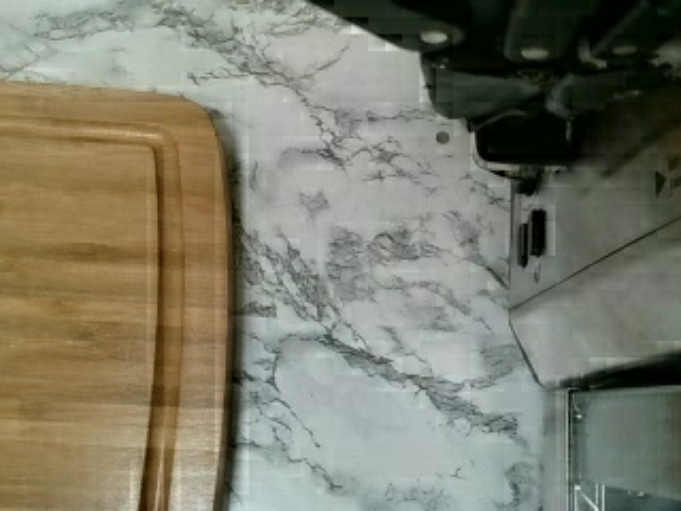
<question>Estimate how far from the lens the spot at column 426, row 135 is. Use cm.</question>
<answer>Approx. 28.9cm</answer>
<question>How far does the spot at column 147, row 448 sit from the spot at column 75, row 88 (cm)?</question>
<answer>Approx. 14.5cm</answer>
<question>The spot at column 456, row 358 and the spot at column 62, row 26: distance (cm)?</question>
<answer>Approx. 22.6cm</answer>
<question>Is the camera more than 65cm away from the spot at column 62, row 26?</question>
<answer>No</answer>
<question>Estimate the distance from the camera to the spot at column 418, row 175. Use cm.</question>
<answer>Approx. 28.5cm</answer>
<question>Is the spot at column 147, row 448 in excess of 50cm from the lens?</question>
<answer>No</answer>
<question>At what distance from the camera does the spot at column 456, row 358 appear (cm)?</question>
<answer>Approx. 26.7cm</answer>
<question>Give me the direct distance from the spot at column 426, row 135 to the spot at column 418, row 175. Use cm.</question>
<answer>Approx. 1.9cm</answer>
